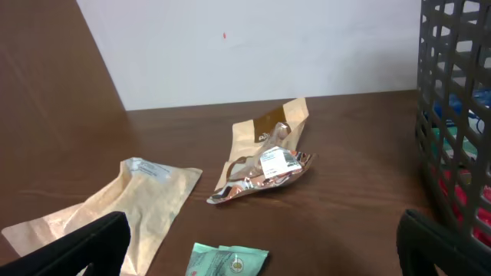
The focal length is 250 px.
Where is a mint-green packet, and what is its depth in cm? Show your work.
Position in the image: (225, 261)
Endpoints: (190, 259), (265, 259)
Size in the image = 265 − 190 = 75 px
True size ≈ 7.7 cm
Depth = focal length × true size / size in the image = 250 × 7.7 / 75 = 25.7 cm
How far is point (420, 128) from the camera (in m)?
0.315
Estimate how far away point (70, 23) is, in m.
0.584
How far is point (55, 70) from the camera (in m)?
0.549
